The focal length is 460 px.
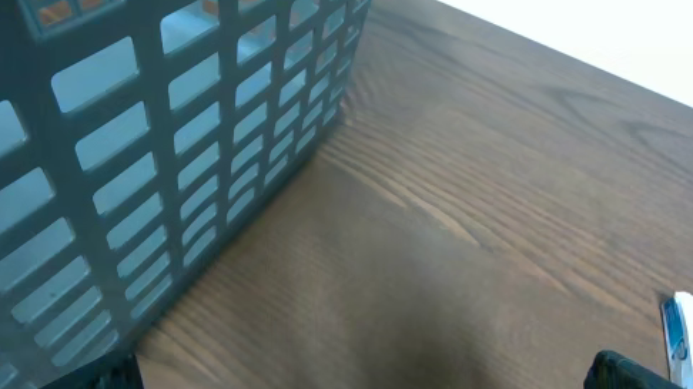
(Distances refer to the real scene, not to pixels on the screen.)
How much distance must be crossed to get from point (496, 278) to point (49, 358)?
0.271 metres

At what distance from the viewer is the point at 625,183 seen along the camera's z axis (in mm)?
419

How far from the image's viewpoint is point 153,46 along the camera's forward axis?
0.143 m

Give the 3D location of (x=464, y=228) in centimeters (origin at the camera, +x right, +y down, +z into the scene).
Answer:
(9.2, 2.7, 35.7)

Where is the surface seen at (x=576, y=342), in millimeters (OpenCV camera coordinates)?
(157, 101, 305)

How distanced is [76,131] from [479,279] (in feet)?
0.893

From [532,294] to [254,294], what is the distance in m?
0.195

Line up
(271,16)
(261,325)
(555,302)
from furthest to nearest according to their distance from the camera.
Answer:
(555,302) > (261,325) > (271,16)

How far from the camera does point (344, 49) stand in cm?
30.5

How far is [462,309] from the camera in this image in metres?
0.310

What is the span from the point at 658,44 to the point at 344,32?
421 mm

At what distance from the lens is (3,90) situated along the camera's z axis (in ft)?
0.351

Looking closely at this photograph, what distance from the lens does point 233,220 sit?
29.1 centimetres

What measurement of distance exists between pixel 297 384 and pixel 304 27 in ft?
0.639

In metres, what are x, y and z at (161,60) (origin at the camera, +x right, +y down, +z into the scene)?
(-0.058, -0.042, 0.149)

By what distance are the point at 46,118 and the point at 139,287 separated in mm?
120

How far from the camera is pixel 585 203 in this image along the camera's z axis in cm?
39.5

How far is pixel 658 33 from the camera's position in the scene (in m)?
0.505

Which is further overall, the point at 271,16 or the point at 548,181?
the point at 548,181

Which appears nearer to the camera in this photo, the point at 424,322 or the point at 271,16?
the point at 271,16

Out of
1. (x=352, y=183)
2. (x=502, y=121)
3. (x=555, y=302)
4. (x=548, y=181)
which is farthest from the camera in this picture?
(x=502, y=121)

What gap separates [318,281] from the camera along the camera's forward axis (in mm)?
310
